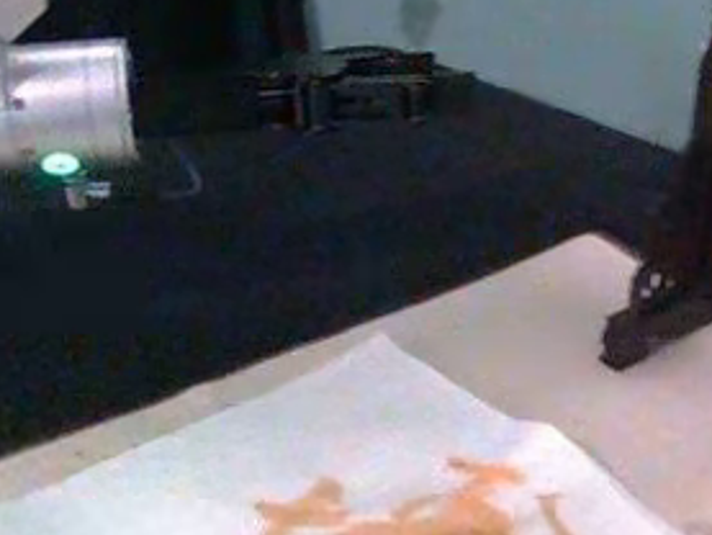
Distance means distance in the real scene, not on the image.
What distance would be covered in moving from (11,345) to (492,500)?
0.292 meters

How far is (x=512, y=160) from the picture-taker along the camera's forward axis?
70.2cm

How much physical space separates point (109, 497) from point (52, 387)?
0.103m

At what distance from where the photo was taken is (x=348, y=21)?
1048mm

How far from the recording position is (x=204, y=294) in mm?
575

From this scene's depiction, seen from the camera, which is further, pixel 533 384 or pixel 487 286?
pixel 487 286

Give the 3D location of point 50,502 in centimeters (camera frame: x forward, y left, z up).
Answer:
(42.1, 12.7, -9.8)

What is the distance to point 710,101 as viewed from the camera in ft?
1.422

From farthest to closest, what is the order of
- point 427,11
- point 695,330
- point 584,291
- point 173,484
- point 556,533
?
point 427,11
point 584,291
point 695,330
point 173,484
point 556,533

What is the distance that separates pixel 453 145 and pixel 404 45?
10.34 inches

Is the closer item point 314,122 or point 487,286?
point 314,122

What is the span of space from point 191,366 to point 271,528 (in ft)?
0.446

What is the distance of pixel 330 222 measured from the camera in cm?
64.2

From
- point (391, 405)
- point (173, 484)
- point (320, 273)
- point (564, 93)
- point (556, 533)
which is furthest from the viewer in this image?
point (564, 93)

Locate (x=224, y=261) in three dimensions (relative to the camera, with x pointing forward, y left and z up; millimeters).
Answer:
(612, 78, 4)

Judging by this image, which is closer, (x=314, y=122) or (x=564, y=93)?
(x=314, y=122)

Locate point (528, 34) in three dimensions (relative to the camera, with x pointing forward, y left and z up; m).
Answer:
(0.801, -0.136, 0.184)

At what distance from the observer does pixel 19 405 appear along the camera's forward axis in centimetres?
49.5

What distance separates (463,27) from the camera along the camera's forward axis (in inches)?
34.49

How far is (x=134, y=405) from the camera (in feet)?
1.589

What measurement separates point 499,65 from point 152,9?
1.299 ft

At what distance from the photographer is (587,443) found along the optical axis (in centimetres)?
42.5

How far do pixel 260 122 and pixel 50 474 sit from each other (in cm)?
17.9
